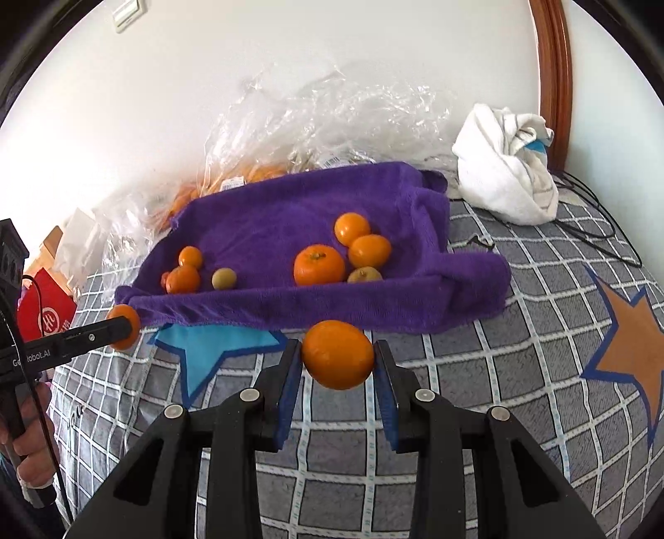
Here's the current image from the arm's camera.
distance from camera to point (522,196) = 19.9 cm.
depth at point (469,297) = 16.5 cm.
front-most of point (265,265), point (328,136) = Point (265,265).
